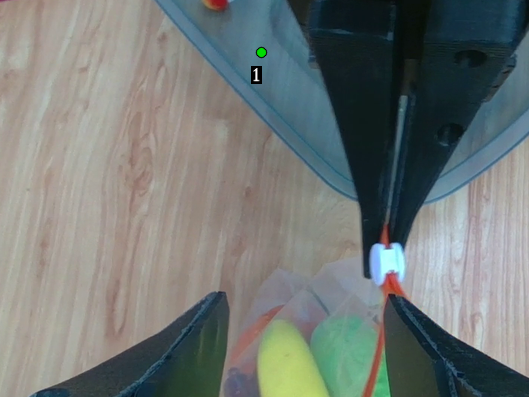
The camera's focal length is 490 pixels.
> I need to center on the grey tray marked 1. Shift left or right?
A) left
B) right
A)
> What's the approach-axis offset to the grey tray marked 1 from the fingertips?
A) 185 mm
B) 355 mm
B)
